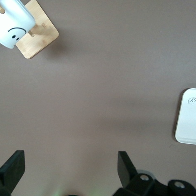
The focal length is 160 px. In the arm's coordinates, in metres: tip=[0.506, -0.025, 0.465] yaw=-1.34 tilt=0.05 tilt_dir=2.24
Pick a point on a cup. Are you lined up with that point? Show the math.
Cup: at (4, 24)
Where the gripper would land: (84, 102)
Gap right in the picture: about -0.142 m
Gap up in the picture: about 0.194 m
Picture right, in the arm's axes = (cos(yaw), sin(yaw)) = (cos(-1.34), sin(-1.34)) = (0.229, -0.973)
Picture up, in the arm's axes = (-sin(yaw), cos(yaw)) = (0.973, 0.229)
Move = gap right * picture right + gap up * picture up = -0.142 * (0.229, -0.973) + 0.194 * (0.973, 0.229) = (0.156, 0.183) m
Target = tip + move = (0.506, -0.025) + (0.156, 0.183) = (0.662, 0.158) m
Length of the move = sqrt(0.156^2 + 0.183^2) = 0.240 m
Lined up (within 0.02 m)? 0.240 >= 0.02, so no
